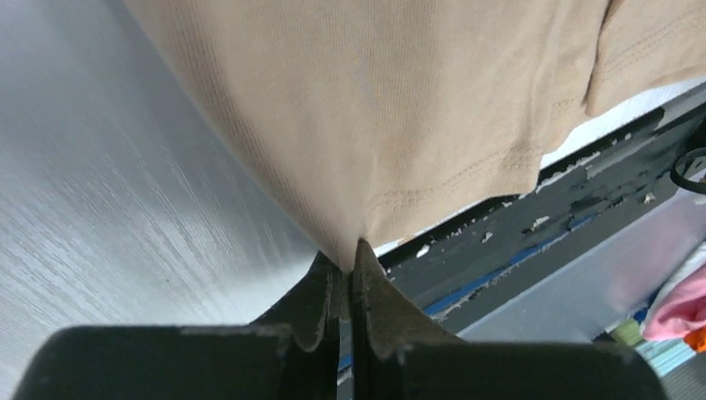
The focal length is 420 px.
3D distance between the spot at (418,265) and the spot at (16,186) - 154 millimetres
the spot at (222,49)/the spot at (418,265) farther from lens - the spot at (418,265)
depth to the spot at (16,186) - 83 millimetres
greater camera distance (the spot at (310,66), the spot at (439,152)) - the spot at (439,152)
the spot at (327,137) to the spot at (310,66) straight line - 22 millimetres
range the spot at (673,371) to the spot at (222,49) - 4552 millimetres
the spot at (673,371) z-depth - 3454 millimetres
